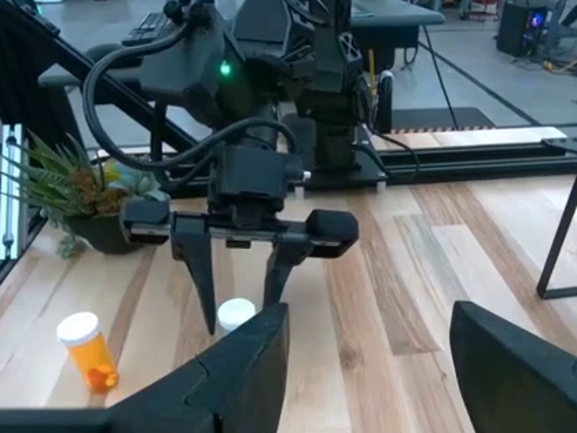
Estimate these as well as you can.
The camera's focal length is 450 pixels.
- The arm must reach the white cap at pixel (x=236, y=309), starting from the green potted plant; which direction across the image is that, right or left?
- Right.
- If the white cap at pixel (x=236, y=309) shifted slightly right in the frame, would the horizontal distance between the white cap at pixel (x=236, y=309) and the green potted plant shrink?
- No.
